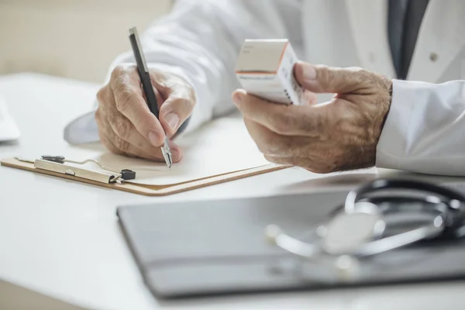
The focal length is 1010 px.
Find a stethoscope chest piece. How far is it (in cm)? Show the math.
Position in the image: (351, 229)
Opposite edges: (320, 245), (381, 215)
Apparent size = √((381 − 320)² + (245 − 215)²) = 68 px
Physical size ≈ 4.4 cm
Distance from the camera = focal length × physical size ÷ apparent size = 1010 × 4.4 ÷ 68 = 65.4 cm
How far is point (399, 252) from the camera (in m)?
0.65
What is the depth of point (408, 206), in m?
0.71
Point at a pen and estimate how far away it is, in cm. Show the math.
Position in the image: (148, 87)
Opposite edges: (131, 29), (170, 168)
Apparent size = √((170 − 131)² + (168 − 29)²) = 144 px
Physical size ≈ 13.7 cm
Distance from the camera = focal length × physical size ÷ apparent size = 1010 × 13.7 ÷ 144 = 96.1 cm
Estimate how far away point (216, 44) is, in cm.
122.2
